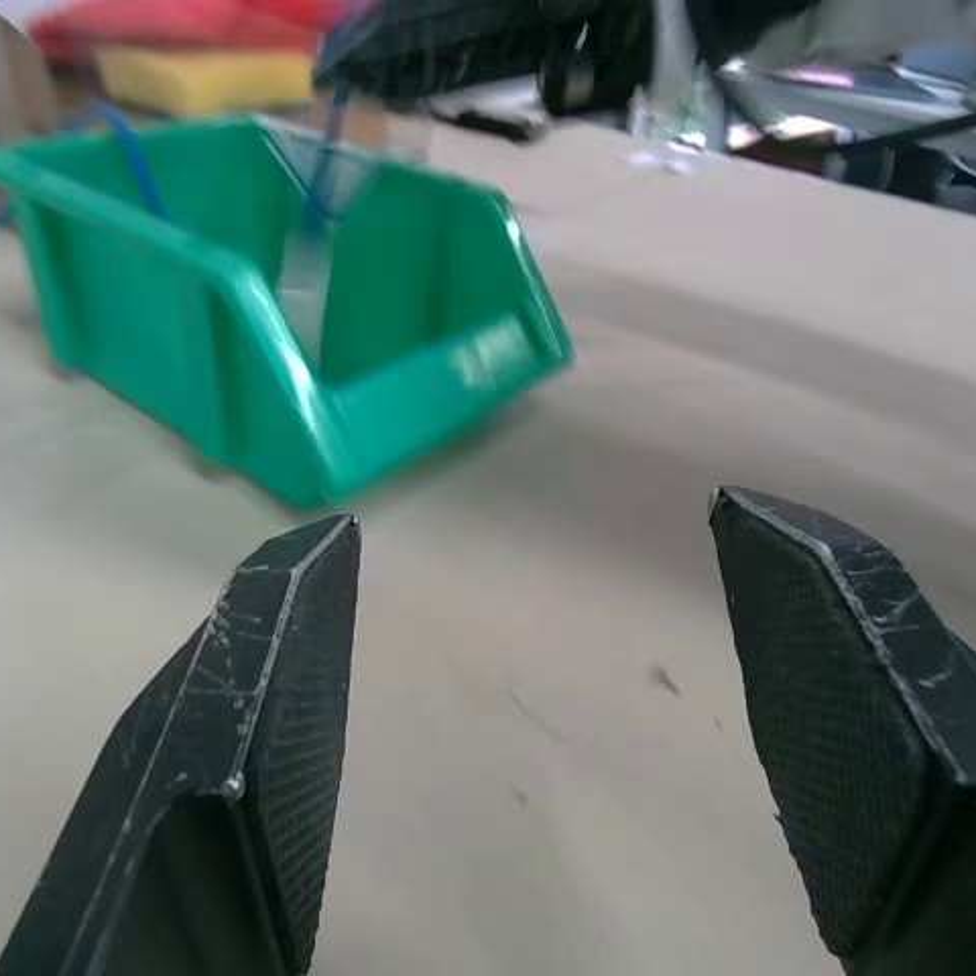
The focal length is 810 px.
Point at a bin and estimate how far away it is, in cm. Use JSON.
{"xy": [261, 326], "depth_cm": 21.3}
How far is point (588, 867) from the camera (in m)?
0.151
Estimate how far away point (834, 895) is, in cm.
7.0
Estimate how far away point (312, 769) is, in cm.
7.3
